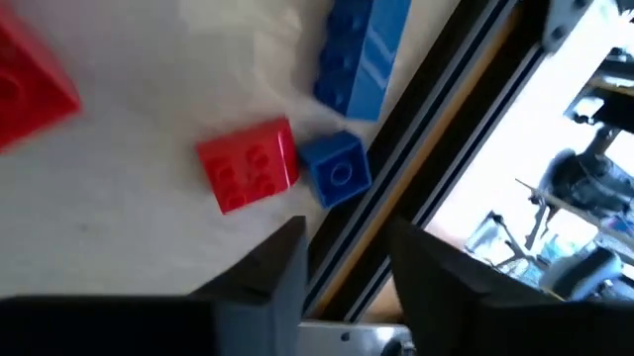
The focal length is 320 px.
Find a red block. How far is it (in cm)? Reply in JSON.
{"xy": [250, 158], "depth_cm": 15.0}
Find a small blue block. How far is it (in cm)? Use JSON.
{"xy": [333, 154], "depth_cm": 16.5}
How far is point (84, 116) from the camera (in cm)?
12.9
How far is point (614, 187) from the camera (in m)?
2.047
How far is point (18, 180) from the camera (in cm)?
12.9
